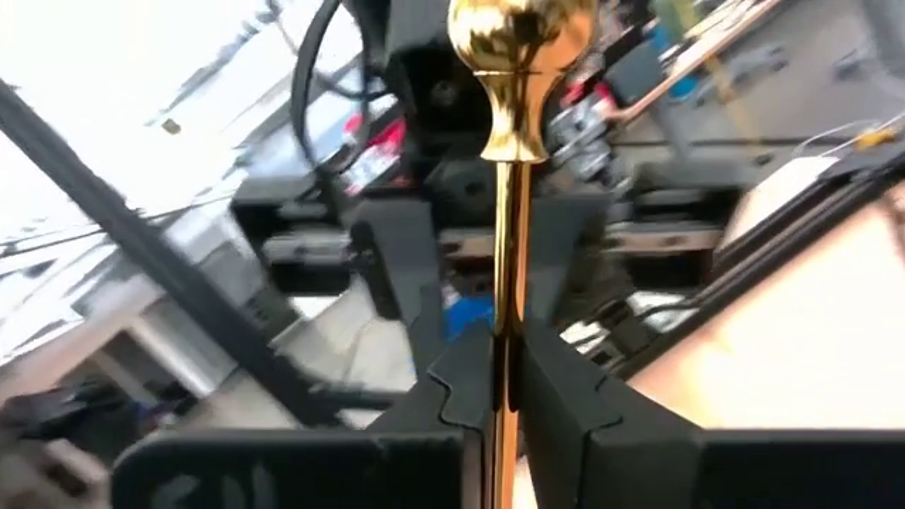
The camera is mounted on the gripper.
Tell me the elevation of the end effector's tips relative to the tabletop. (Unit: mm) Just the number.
338
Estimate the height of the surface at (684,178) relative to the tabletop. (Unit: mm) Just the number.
318
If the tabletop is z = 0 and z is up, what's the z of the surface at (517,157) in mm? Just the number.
371
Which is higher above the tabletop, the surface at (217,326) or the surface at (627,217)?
surface at (217,326)
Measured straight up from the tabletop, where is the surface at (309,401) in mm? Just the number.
229
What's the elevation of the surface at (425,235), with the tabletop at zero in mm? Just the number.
358
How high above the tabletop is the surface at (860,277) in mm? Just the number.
0
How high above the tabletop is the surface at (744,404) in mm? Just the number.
0
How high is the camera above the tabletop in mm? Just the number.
386
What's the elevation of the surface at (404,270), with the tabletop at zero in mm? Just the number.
353
